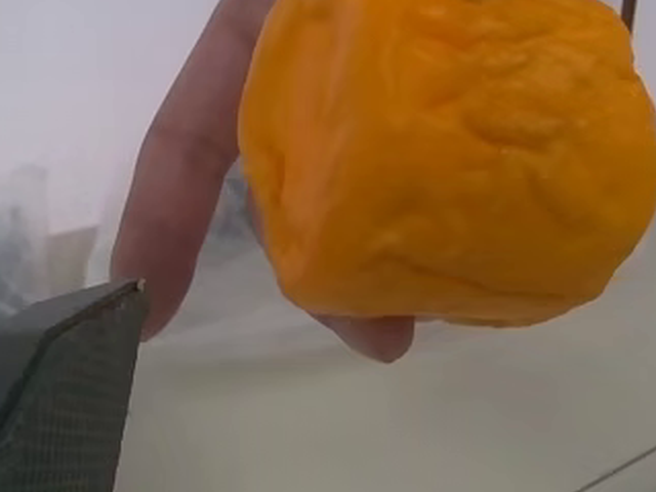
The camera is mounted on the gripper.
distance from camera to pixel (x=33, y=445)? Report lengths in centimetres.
6.9

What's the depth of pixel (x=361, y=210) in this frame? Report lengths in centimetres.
10.0

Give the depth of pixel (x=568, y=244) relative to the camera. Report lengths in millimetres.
103

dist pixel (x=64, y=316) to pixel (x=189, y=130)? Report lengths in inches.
3.8

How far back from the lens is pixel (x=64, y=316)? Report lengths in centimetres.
8.2

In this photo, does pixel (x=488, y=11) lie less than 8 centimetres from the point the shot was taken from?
no

